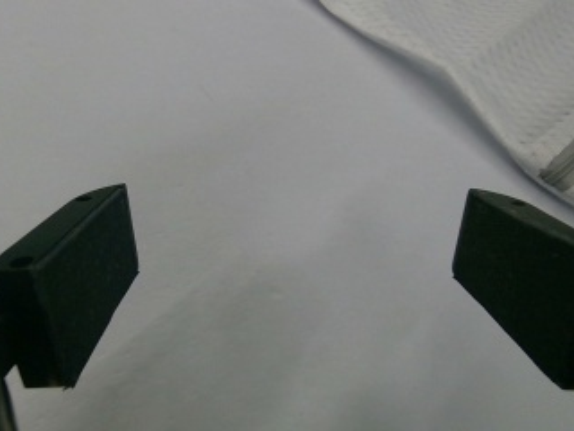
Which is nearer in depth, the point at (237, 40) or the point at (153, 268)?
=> The point at (153, 268).
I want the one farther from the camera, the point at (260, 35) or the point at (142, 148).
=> The point at (260, 35).
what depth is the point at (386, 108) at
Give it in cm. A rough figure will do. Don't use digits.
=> Nineteen centimetres.
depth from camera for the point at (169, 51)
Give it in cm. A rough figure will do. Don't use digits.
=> Nineteen centimetres.
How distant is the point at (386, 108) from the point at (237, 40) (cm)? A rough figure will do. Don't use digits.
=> Eight centimetres.
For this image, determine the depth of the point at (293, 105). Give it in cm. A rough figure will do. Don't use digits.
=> Eighteen centimetres.
